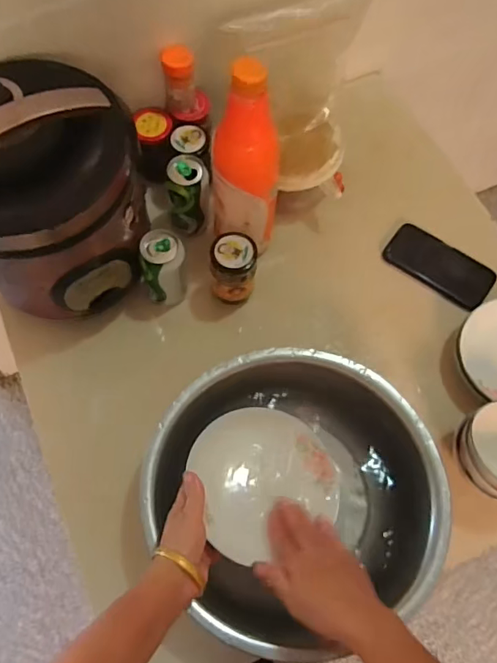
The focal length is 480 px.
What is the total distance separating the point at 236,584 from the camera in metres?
0.540

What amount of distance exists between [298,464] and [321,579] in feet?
0.477

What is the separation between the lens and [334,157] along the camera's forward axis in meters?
0.765

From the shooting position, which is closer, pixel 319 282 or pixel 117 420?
pixel 117 420

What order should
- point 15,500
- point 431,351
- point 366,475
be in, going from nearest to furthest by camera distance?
point 366,475
point 431,351
point 15,500

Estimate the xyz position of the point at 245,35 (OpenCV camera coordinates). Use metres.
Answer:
(-0.007, -0.353, 0.618)

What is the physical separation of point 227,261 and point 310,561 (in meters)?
0.390

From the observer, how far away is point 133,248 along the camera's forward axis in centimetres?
64.8

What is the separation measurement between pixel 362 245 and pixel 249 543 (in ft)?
1.652

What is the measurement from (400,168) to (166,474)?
611 mm

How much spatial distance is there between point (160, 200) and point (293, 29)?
303 mm

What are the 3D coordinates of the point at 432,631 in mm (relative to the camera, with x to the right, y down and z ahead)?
(416, 687, 1066)

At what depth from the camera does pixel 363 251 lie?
31.24 inches

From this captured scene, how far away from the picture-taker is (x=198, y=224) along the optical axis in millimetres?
768

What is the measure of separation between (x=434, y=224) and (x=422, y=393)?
0.272 metres

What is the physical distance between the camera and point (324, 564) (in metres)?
0.445

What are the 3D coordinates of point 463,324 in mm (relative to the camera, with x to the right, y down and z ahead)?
(294, -5, 693)

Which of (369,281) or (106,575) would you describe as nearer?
(106,575)

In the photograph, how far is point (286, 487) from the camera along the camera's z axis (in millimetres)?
553

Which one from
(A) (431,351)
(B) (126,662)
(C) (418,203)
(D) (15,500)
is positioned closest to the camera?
(B) (126,662)

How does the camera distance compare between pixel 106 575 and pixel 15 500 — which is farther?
pixel 15 500

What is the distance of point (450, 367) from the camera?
70.0 centimetres

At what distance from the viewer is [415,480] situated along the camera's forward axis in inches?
22.26
